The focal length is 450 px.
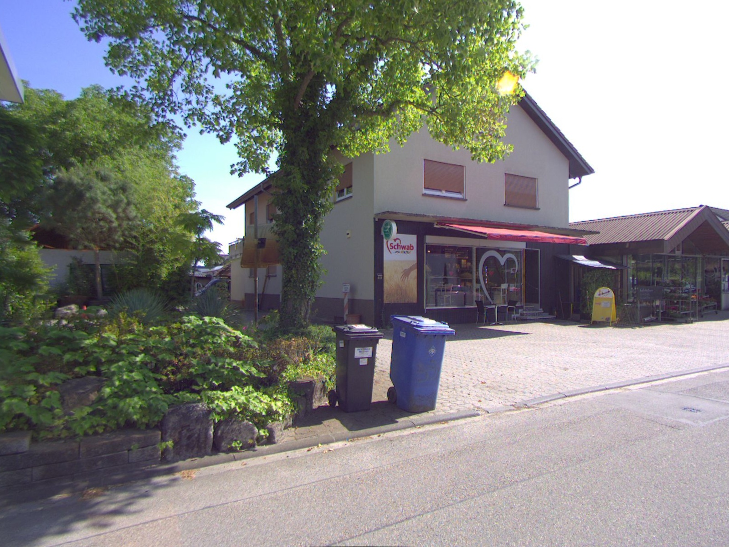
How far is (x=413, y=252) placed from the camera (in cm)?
1560

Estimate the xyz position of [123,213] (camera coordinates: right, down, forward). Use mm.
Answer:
(-9410, -2253, 17519)

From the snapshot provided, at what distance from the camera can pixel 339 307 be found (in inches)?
669

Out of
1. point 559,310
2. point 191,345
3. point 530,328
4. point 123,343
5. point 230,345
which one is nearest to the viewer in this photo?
point 123,343

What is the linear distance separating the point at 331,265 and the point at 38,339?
43.3ft

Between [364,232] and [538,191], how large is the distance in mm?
8447

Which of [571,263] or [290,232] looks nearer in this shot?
[290,232]

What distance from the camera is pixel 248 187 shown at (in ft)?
77.8

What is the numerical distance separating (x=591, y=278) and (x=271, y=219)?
1437cm

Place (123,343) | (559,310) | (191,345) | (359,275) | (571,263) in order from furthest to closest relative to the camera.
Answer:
1. (571,263)
2. (559,310)
3. (359,275)
4. (191,345)
5. (123,343)

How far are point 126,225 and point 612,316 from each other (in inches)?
757

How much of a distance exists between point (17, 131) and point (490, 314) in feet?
49.3

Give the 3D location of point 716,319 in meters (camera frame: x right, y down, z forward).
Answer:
(14.00, 1.74, 17.84)

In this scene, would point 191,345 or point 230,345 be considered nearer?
point 191,345

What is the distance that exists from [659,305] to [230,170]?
18569mm

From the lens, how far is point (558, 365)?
8540 millimetres

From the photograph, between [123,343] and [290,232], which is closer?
[123,343]

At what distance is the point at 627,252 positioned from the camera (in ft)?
63.2

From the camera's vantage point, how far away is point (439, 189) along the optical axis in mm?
16379

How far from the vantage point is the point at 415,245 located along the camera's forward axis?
51.7 ft

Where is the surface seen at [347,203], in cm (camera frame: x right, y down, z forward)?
(-62, -244, 1637)

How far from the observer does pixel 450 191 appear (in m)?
16.7

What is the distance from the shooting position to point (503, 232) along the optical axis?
1373cm
